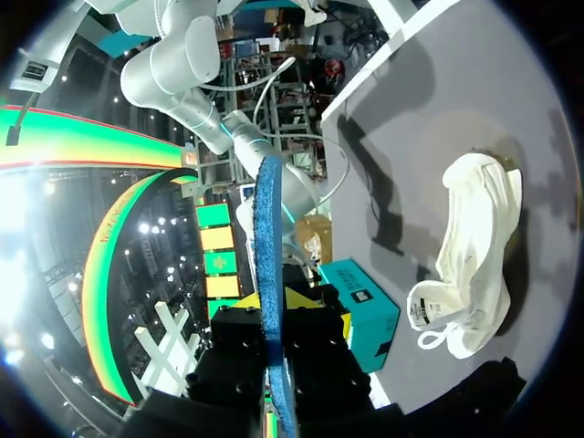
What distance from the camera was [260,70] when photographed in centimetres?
192.7

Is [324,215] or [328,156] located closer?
[328,156]

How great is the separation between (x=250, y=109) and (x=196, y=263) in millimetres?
6208

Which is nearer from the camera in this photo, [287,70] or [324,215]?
[287,70]

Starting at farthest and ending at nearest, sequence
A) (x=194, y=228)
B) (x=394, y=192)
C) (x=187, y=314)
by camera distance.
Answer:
(x=194, y=228), (x=187, y=314), (x=394, y=192)

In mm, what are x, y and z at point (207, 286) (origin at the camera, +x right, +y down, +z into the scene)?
(-2982, 2590, 6661)

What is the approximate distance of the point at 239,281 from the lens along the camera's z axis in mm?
6883

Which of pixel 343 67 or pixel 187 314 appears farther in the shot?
pixel 187 314

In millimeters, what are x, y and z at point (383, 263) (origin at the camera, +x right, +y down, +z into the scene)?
(279, 128, 490)

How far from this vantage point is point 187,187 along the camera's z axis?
620.1 cm

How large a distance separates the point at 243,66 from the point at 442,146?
2600 mm

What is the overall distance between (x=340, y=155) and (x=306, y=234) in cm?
249.3

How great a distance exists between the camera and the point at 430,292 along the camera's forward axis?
0.507ft

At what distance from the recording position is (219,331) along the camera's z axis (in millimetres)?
70

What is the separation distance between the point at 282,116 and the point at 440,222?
2.305 m

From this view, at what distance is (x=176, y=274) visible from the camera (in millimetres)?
5542

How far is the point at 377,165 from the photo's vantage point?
0.464 m

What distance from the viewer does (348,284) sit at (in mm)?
567

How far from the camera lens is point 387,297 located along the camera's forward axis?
18.26 inches

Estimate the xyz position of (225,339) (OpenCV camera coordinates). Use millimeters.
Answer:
(-26, 52, 69)

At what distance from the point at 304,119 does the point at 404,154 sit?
213.6 centimetres

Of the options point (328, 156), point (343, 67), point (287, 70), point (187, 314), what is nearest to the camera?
point (328, 156)

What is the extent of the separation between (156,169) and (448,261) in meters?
6.019
